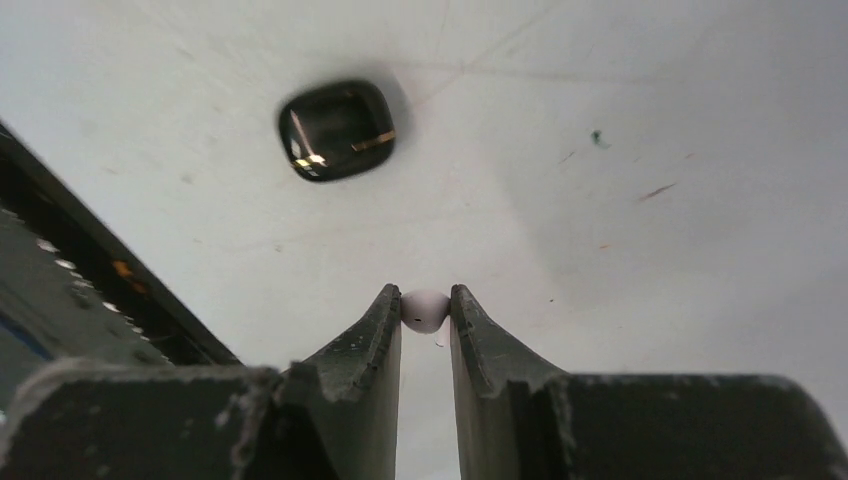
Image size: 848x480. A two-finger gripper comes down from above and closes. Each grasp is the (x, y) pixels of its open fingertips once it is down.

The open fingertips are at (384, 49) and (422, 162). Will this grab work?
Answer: No

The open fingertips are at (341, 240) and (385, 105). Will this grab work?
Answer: No

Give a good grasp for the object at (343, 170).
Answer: [[269, 149], [414, 109]]

